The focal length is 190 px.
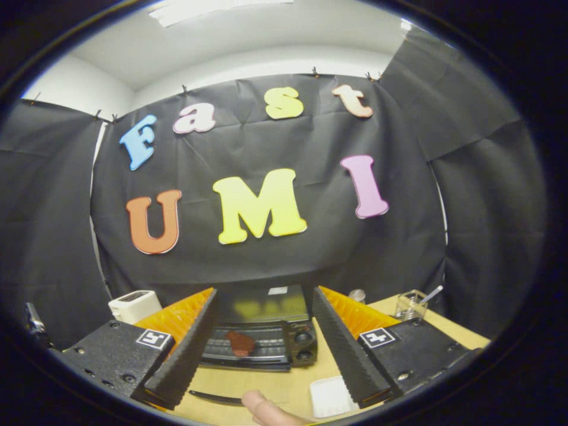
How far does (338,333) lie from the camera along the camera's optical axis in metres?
0.080

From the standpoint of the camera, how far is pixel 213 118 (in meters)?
0.778

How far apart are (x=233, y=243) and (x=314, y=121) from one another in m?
0.730

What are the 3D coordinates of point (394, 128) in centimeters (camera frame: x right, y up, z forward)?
(61.0, 51.2, 79.3)

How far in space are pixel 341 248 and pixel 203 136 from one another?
2.728ft

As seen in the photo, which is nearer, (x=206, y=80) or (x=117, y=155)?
(x=117, y=155)

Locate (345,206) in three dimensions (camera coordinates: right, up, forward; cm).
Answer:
(25.6, 3.2, 75.2)

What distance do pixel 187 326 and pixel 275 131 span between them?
0.862 m

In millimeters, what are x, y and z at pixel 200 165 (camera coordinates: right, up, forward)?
(-362, 240, 756)

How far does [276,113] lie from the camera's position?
79.5cm

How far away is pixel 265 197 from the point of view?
0.756 m

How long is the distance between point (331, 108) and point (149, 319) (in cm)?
104.3

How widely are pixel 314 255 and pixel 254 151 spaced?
0.552m

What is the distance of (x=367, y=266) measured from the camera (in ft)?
2.389

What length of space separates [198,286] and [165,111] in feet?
3.371

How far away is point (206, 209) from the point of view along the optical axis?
73.3 centimetres

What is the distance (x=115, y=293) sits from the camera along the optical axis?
59.2 cm

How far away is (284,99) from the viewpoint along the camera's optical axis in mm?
806

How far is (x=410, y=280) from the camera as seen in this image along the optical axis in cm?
71.1
